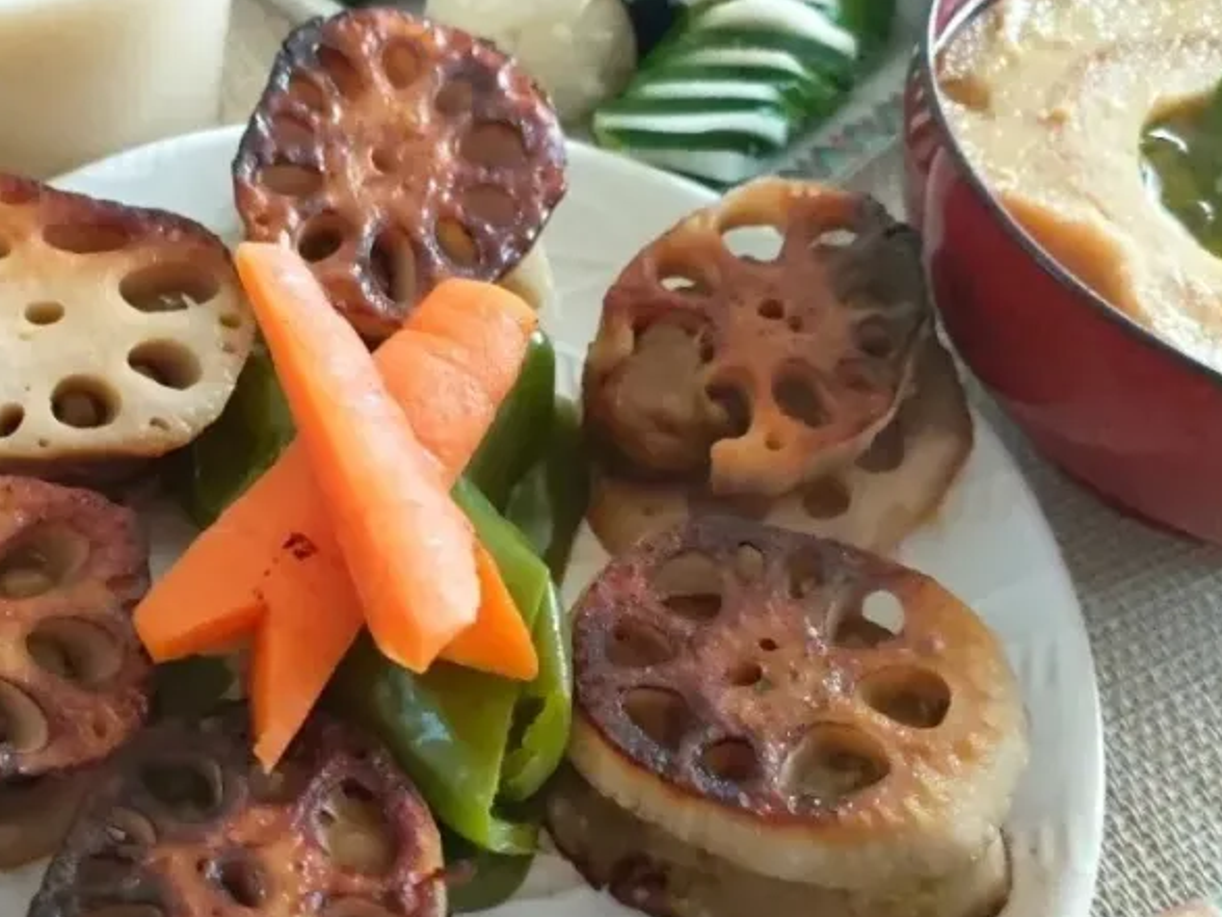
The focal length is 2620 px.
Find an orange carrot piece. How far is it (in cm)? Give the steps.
Position in the image: (298, 537)
Edge pixels: (173, 658), (514, 296)
Apparent size = sqrt((514 - 173)^2 + (658 - 296)^2) = 497 px
Actual size: about 6.4 cm
Depth = focal length * actual size / apparent size = 2620 * 6.4 / 497 = 33.7 cm
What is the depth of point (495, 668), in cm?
33.0
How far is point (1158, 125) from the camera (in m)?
0.393
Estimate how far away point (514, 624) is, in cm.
32.9
